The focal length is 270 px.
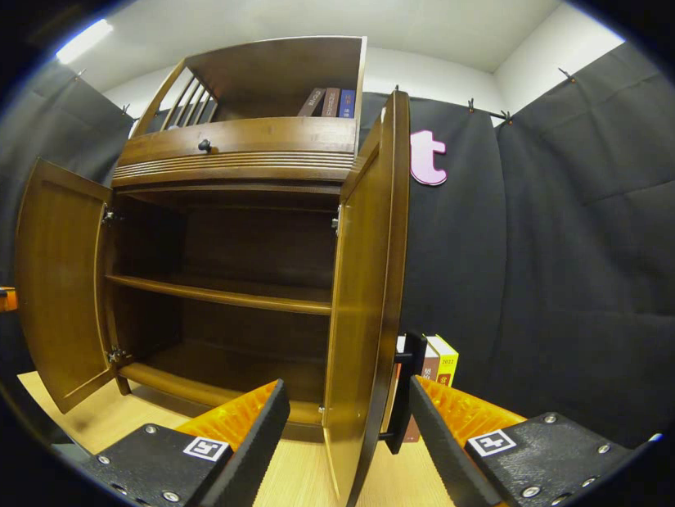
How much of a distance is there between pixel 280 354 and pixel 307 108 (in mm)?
865

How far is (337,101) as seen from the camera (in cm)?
67.7

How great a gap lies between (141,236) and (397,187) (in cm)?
72.5

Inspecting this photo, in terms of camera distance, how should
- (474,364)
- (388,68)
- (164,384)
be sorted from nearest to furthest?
(164,384) < (474,364) < (388,68)

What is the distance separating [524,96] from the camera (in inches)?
45.39

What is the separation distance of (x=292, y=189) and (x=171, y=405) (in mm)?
710

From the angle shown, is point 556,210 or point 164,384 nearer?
point 164,384

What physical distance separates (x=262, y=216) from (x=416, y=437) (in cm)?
81.8

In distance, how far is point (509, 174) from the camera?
0.948m

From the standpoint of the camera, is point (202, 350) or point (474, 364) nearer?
point (202, 350)

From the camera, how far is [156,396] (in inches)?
20.14

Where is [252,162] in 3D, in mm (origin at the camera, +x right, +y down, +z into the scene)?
(-160, -194, 447)

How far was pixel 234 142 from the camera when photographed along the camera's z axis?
455mm

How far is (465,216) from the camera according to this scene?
0.963 m

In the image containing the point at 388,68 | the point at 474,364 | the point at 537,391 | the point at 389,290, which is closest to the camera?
the point at 389,290

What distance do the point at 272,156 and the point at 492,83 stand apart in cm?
217.0

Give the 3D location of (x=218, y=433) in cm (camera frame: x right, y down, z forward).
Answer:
(-5.1, 8.6, 7.6)

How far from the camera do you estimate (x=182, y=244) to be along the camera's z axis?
79.1cm

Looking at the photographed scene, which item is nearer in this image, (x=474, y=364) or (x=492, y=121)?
(x=474, y=364)

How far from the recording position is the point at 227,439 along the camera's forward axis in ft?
0.243

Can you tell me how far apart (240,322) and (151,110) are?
82.0 cm

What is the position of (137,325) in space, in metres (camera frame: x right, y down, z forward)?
(-0.579, 0.229, 0.560)

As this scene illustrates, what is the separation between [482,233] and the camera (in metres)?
0.945
